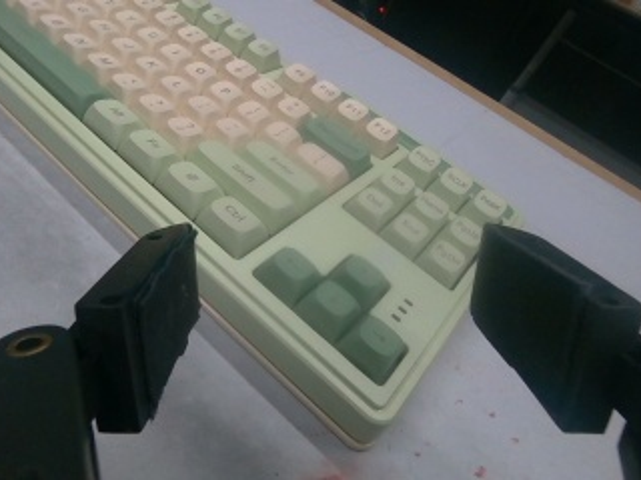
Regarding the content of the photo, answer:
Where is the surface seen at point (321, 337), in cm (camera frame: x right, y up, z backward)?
(0.0, -3.2, -14.4)

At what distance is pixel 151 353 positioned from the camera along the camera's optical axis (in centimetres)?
6.9

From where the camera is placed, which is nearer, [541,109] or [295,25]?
[295,25]

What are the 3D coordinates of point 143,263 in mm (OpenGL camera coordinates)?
(-32, -4, -76)

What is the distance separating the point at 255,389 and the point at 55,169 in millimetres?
126

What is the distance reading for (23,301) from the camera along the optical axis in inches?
5.35

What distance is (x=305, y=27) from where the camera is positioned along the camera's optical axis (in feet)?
1.306

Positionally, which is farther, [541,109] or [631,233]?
[541,109]

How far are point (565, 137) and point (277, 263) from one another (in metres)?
1.661

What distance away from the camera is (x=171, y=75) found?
21.4 centimetres

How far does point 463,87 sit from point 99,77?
1.324 ft

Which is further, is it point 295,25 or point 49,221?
point 295,25

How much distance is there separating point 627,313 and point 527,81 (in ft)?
5.536

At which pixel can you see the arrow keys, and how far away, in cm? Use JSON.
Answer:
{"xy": [333, 301], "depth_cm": 14.6}

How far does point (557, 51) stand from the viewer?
1.431 meters

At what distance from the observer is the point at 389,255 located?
0.178m

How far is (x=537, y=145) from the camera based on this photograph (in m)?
0.391

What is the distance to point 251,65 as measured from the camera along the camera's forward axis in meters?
0.241
